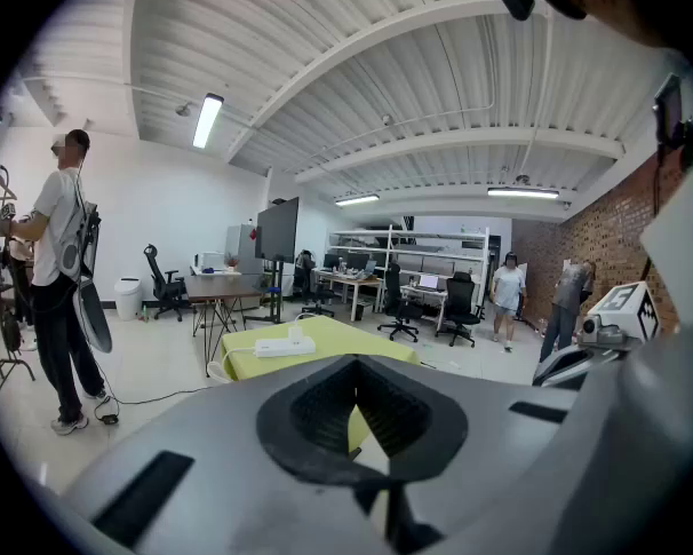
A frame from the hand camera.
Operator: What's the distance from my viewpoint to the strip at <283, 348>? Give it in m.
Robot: 0.59
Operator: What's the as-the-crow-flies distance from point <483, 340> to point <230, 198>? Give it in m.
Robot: 5.39
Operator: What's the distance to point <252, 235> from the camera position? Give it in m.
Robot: 2.76
